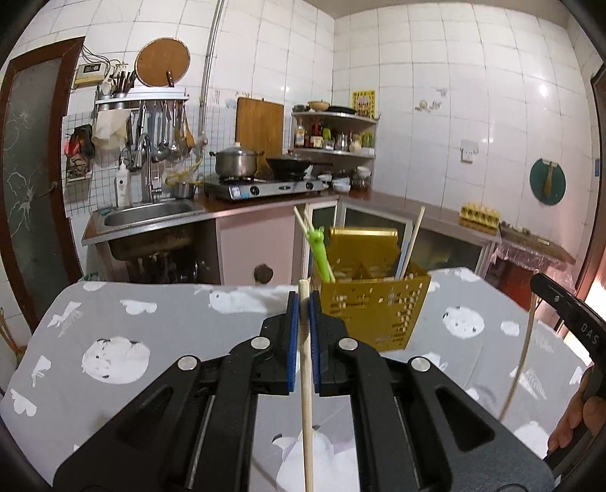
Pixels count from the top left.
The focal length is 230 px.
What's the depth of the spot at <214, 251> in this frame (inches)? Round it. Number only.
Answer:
43
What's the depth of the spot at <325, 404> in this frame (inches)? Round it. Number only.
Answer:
9
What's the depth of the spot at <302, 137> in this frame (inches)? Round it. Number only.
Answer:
73
